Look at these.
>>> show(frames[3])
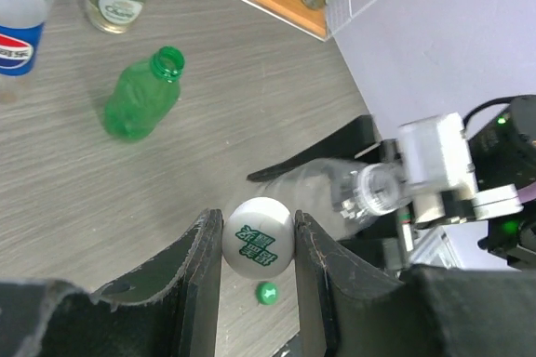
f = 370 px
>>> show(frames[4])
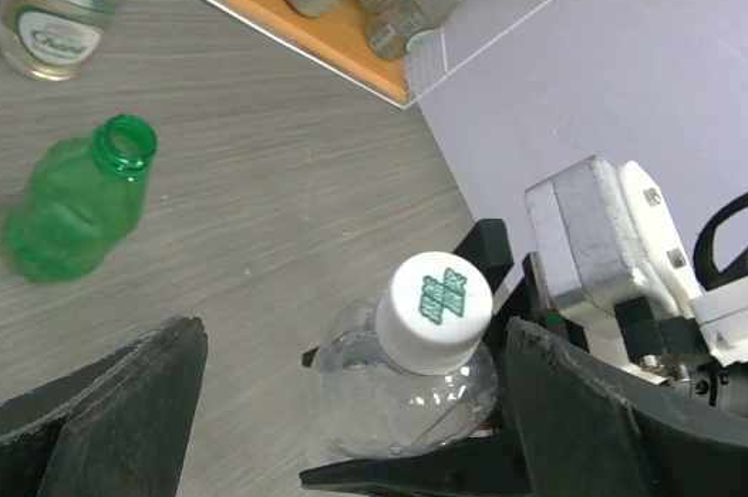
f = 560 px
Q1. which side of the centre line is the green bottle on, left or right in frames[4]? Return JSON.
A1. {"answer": "left"}

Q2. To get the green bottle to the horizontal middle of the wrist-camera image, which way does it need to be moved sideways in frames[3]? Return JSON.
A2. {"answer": "right"}

